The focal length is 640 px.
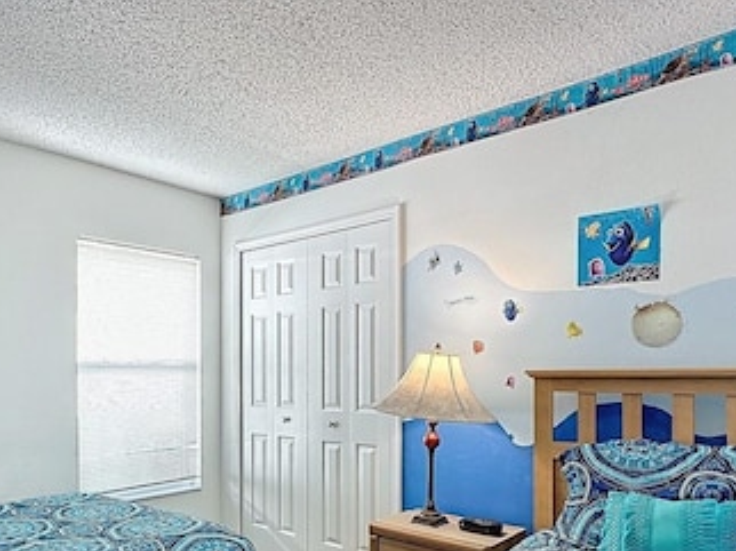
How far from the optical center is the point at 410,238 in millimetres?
3515

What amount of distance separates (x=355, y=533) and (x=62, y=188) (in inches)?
99.3

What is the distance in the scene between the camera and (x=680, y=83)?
285 cm

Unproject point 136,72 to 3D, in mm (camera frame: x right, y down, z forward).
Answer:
(-944, -801, 2603)

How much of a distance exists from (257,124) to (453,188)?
1.01 meters

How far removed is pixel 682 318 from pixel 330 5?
1.74m

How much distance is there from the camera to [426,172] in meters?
3.50

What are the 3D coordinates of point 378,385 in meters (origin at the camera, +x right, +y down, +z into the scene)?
(0.04, 0.61, 3.53)

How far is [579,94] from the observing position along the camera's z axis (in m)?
3.08

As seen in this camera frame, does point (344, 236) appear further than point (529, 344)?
Yes

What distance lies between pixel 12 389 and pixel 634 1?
3111 mm

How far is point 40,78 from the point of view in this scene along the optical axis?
259 cm

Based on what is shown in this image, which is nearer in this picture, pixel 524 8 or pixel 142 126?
pixel 524 8

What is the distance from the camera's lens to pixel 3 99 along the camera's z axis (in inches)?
108

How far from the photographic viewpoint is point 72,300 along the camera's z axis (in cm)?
339

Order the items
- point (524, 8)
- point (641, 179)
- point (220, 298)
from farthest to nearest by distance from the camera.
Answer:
point (220, 298)
point (641, 179)
point (524, 8)

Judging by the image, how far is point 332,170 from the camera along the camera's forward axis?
3.88 m

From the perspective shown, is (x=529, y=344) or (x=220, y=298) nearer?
(x=529, y=344)

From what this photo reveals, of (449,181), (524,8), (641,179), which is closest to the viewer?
(524,8)

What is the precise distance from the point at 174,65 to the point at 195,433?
237 centimetres

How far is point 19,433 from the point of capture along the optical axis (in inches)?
120

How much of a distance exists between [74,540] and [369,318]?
196 centimetres

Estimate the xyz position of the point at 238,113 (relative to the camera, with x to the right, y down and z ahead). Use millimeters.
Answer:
(-622, -732, 3069)
